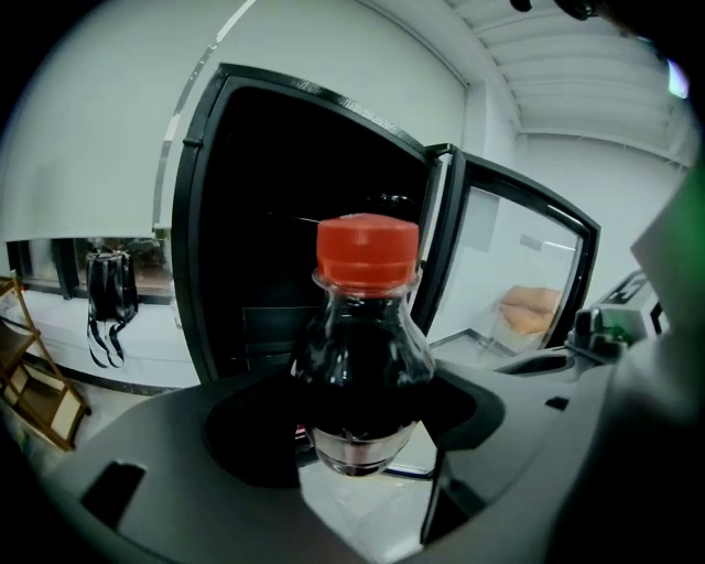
Question: The point at <250, 312> vs the point at <480, 213>: is the first one farther from the camera? (Y/N)
Answer: Y

Question: Compute the depth of the point at <498, 186> in camera coordinates.
Answer: 21.6 centimeters

Question: Estimate how far from the lens the point at <487, 308> is.
Answer: 160.5 centimeters

Question: The point at <388, 132> is less than 10 centimeters from camera, true? (Y/N)
Answer: N

